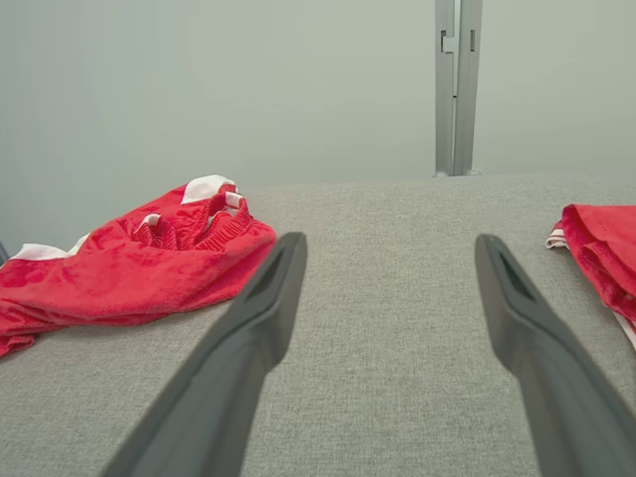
<question>what is distance of point column 300, row 60 to the camera</question>
<answer>Roughly 72.2 centimeters.</answer>
<question>I'm trying to tell which is farther from the camera, point column 261, row 230 or point column 17, row 216.</question>
<answer>Point column 17, row 216.</answer>
<question>how far between point column 261, row 230 and point column 236, row 142</question>
<answer>Roughly 48.8 centimeters.</answer>
